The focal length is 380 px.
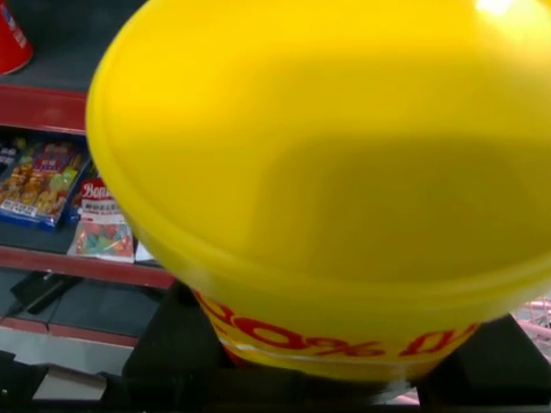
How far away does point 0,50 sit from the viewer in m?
0.345

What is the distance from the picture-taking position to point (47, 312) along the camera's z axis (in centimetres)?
108.2

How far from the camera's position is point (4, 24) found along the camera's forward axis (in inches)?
13.26

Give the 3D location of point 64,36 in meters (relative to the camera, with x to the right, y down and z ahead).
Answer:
(-0.221, -0.179, 0.399)

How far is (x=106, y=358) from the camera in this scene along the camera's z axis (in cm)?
105.2

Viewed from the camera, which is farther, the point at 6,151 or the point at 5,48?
the point at 6,151

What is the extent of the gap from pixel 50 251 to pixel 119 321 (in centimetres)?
42.3

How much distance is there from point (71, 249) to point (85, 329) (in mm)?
456

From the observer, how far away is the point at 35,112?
14.31 inches

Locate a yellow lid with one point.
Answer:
[368, 150]

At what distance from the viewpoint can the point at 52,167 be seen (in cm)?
78.8

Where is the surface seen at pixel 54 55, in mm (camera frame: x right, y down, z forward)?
(-220, -150, 379)

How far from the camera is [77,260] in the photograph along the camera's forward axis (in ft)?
2.366

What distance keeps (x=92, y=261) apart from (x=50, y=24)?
443mm

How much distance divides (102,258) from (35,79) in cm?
42.8

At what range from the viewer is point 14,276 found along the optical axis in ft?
3.614

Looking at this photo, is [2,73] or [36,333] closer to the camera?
[2,73]
